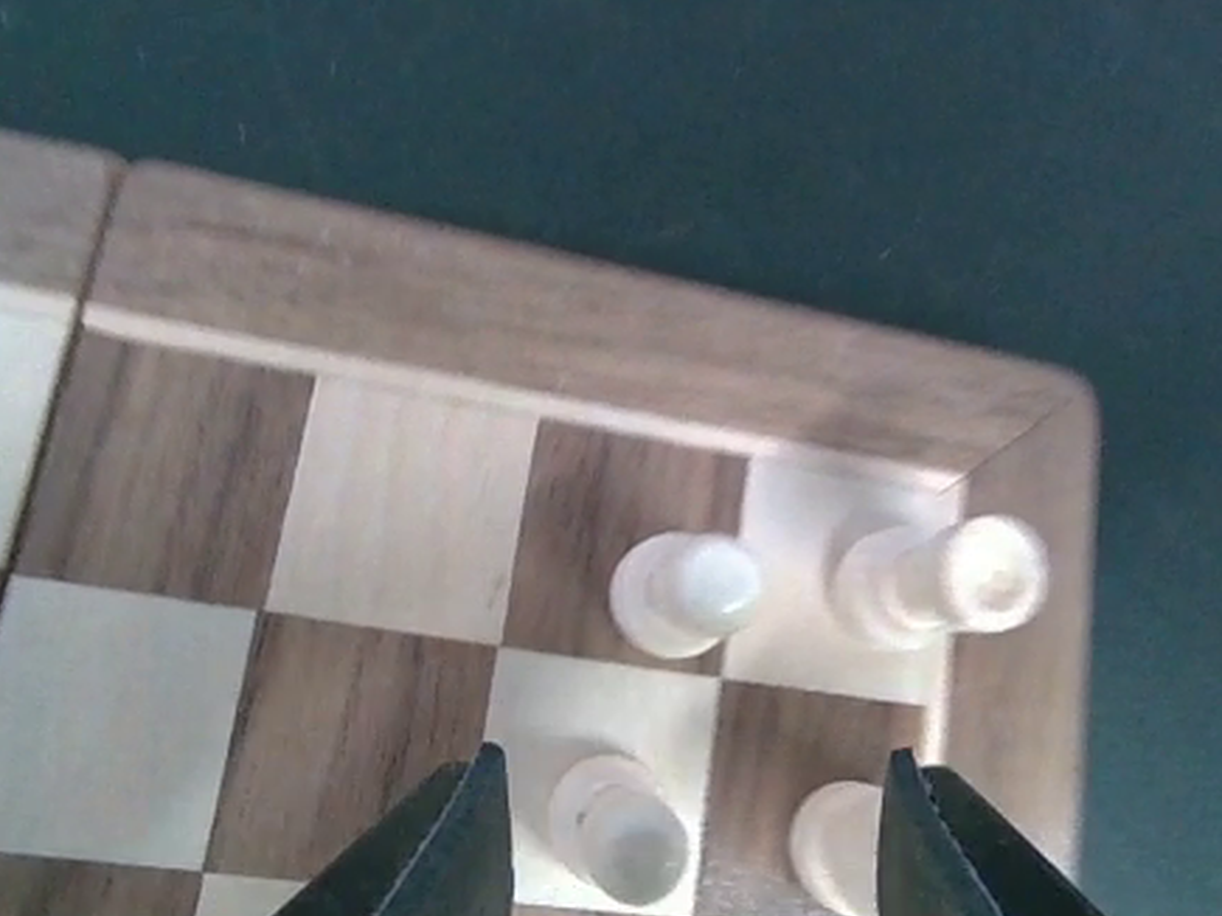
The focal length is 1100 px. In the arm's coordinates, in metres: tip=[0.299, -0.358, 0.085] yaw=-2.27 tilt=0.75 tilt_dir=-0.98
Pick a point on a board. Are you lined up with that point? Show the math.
Board: at (217, 504)
Spot straight below the gripper: (638, 803)
Gap right in the image ≈ -0.051 m
Gap up in the image ≈ 0.034 m
Image right, in the arm's axes = (cos(yaw), sin(yaw)) = (cos(-2.27), sin(-2.27)) = (-0.644, -0.765)
Image up, in the arm's axes = (-sin(yaw), cos(yaw)) = (0.765, -0.644)
Move = gap right × image right + gap up × image up = -0.051 × (-0.644, -0.765) + 0.034 × (0.765, -0.644) = (0.059, 0.017) m
New position = tip + move = (0.299, -0.358) + (0.059, 0.017) = (0.358, -0.341) m
Length of the move = √(0.059² + 0.017²) = 0.061 m
Lined up (within 0.02 m)? 0.061 ≥ 0.02, so no
